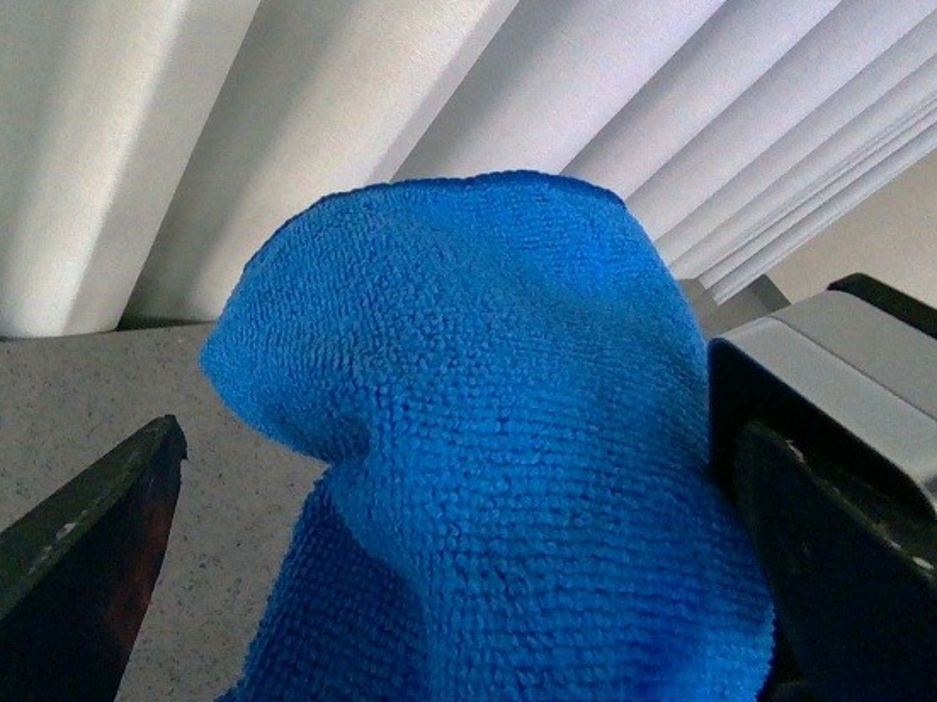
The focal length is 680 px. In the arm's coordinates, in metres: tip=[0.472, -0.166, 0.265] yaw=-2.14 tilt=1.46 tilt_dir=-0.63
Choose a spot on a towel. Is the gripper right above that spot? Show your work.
Towel: at (495, 449)
Spot straight below the gripper: (451, 447)
Error right in the picture ≈ 0.002 m
Error up in the picture ≈ -0.005 m
Picture right, in the arm's axes = (cos(yaw), sin(yaw)) = (cos(-2.14), sin(-2.14)) = (-0.539, -0.842)
Picture up, in the arm's axes = (-sin(yaw), cos(yaw)) = (0.842, -0.539)
Move = error right * picture right + error up * picture up = 0.002 * (-0.539, -0.842) + (-0.005) * (0.842, -0.539) = (-0.005, 0.001) m
New position = tip + move = (0.472, -0.166) + (-0.005, 0.001) = (0.467, -0.165) m
Length of the move = sqrt((-0.005)^2 + 0.001^2) = 0.005 m
Lined up (within 0.02 m)? 0.005 < 0.02, so yes
